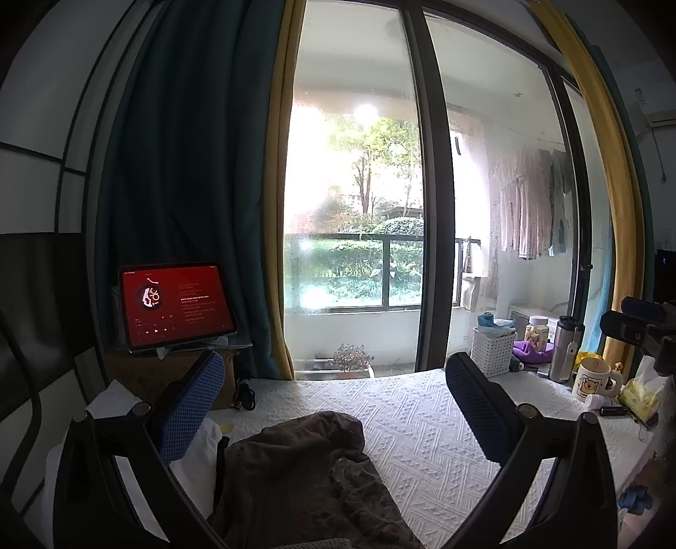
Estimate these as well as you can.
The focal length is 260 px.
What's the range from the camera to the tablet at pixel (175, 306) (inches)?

17.5 in.

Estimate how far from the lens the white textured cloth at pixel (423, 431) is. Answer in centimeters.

40.6 cm.

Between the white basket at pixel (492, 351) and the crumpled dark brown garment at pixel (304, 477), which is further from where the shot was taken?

The white basket.

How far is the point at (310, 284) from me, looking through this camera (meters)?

0.702 m.

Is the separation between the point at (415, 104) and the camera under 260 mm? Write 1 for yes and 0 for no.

0

